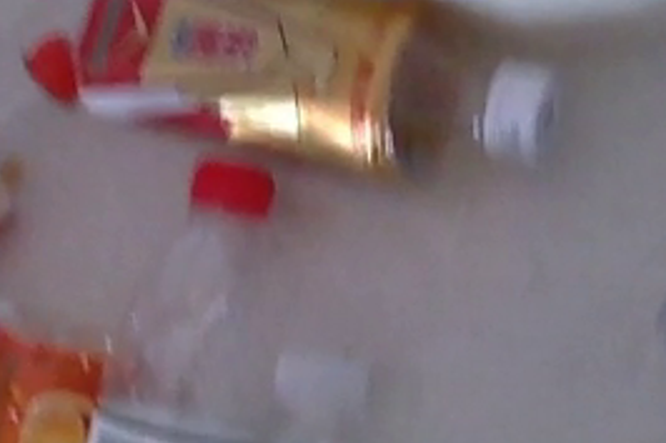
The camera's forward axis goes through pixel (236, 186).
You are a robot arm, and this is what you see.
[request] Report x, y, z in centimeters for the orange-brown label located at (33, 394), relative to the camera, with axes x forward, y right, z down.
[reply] (37.1, -7.6, 7.8)
